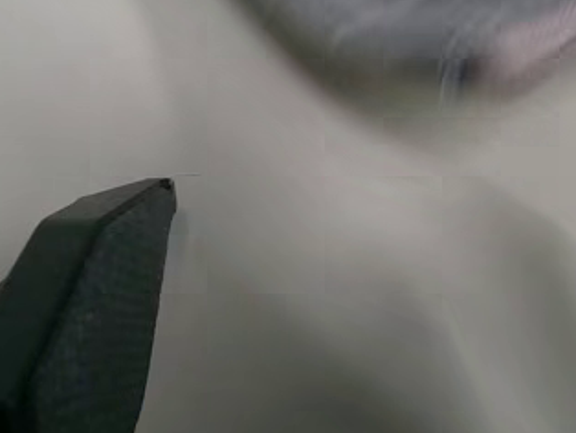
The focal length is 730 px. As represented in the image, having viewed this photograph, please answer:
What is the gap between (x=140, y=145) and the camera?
4.99 inches

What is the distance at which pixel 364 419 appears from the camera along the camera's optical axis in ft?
0.335

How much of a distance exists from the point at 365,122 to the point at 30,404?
88mm

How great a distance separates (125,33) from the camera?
0.478 feet

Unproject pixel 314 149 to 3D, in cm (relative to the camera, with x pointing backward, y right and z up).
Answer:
(-13.1, 0.5, 1.2)

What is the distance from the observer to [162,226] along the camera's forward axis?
3.73 inches

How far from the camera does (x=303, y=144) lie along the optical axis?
13.1cm

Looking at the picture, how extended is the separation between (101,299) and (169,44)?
83mm

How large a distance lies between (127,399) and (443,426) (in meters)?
0.046

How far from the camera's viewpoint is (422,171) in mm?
127

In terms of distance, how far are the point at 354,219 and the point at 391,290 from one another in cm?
1.4

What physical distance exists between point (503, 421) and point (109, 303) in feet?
0.196

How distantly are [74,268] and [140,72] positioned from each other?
7.7 cm

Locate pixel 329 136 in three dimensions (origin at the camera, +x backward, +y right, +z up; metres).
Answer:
(-0.133, 0.008, 0.015)

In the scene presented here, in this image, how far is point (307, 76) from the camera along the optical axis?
0.142 meters

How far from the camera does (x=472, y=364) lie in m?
0.109

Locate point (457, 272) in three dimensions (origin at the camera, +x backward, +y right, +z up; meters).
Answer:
(-0.117, 0.027, -0.009)

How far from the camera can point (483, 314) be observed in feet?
0.372
